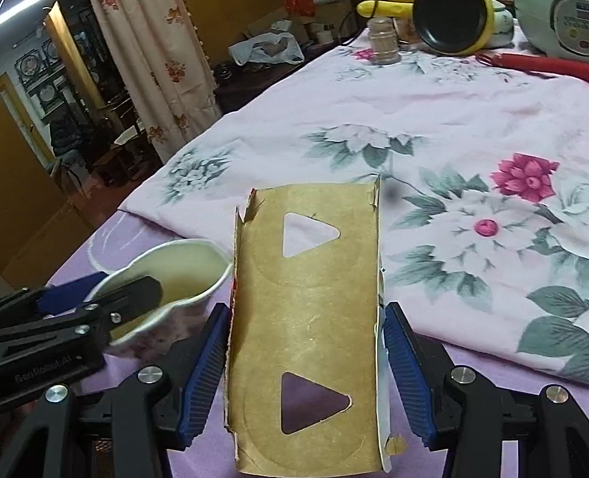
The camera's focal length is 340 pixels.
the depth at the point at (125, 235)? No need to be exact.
~33 centimeters
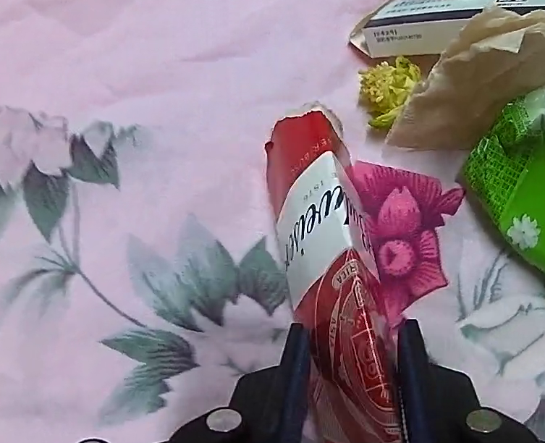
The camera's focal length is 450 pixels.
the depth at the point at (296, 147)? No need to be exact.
~14 centimeters
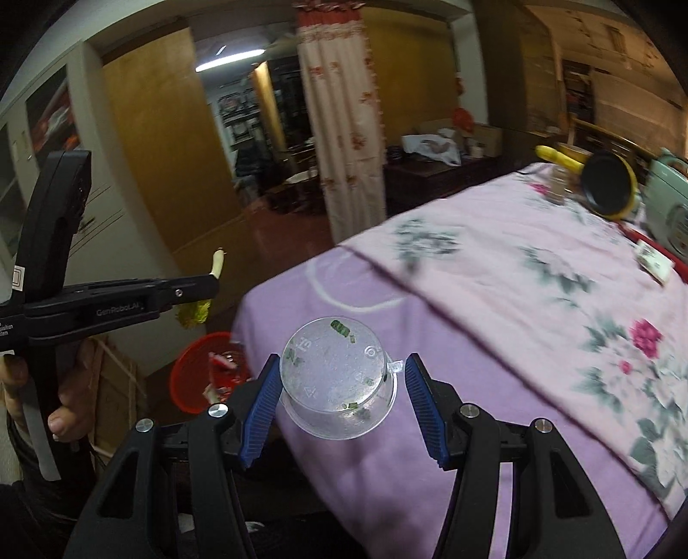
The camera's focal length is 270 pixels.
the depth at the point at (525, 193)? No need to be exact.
~43 centimeters
